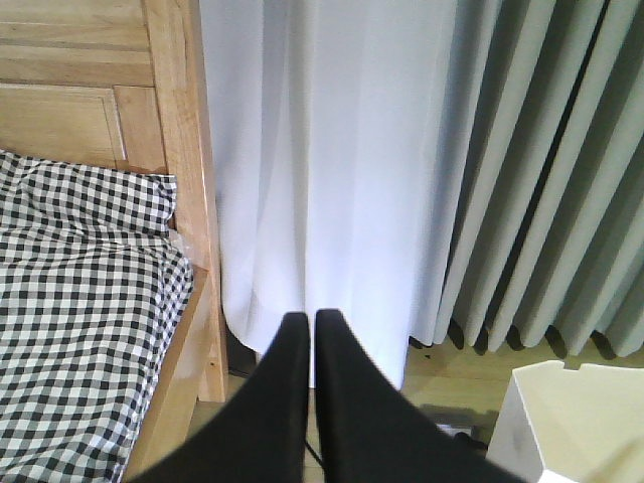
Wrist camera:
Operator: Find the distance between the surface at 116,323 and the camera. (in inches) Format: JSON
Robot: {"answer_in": 25.5}
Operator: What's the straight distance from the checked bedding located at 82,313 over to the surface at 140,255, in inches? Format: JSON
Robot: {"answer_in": 4.8}
